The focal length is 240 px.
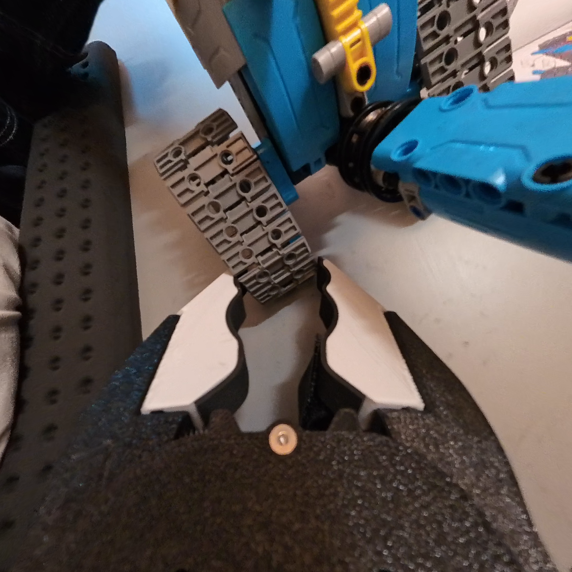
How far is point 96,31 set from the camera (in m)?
0.33

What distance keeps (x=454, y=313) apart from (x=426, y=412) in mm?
92

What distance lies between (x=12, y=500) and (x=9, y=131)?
0.984 ft

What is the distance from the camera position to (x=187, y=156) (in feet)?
0.33

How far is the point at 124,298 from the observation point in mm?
181

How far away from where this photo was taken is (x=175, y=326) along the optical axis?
3.41 inches

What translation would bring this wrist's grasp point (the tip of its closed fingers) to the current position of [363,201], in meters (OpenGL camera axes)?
(0.054, 0.042, -0.010)

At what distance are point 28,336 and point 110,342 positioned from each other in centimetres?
6.9

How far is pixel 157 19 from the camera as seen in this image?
29.5 centimetres

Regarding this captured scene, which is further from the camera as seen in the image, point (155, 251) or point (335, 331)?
point (155, 251)

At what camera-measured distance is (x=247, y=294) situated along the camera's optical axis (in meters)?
0.17

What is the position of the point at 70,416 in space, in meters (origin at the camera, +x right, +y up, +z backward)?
(-0.135, -0.082, -0.151)

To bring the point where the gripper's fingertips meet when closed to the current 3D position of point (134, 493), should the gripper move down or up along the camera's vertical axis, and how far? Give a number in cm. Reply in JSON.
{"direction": "down", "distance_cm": 5.3}

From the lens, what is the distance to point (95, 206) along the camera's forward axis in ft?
0.67

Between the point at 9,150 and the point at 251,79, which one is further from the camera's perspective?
the point at 9,150

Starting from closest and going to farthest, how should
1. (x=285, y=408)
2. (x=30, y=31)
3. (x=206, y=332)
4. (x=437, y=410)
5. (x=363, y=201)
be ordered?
(x=437, y=410), (x=206, y=332), (x=285, y=408), (x=363, y=201), (x=30, y=31)

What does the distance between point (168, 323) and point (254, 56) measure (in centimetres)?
9.0

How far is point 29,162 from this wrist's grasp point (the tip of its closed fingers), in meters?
0.28

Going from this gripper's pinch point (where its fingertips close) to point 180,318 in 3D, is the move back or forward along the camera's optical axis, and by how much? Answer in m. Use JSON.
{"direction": "back", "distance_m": 0.062}

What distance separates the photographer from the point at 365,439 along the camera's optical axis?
0.05 meters

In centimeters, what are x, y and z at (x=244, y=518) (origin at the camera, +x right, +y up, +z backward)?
(-0.7, -4.0, -4.1)

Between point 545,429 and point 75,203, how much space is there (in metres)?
0.34

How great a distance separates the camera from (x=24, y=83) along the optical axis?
0.23 m

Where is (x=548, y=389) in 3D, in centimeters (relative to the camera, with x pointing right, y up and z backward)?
(12.3, -4.9, -11.3)

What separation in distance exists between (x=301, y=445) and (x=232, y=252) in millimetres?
83

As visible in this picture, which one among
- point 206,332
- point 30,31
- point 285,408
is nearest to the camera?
point 206,332

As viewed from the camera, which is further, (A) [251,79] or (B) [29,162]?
(B) [29,162]
